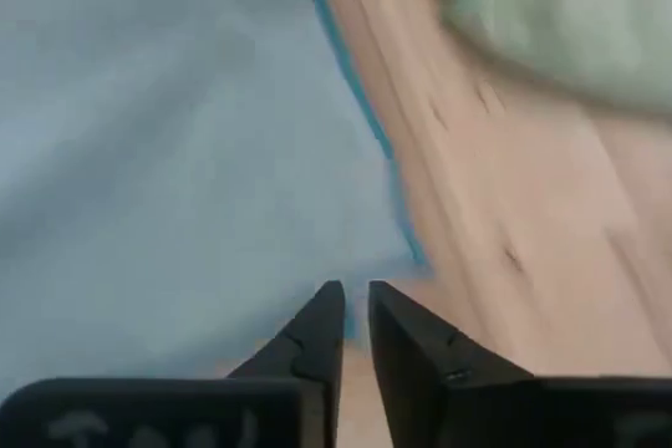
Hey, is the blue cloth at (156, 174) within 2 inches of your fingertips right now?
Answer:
no
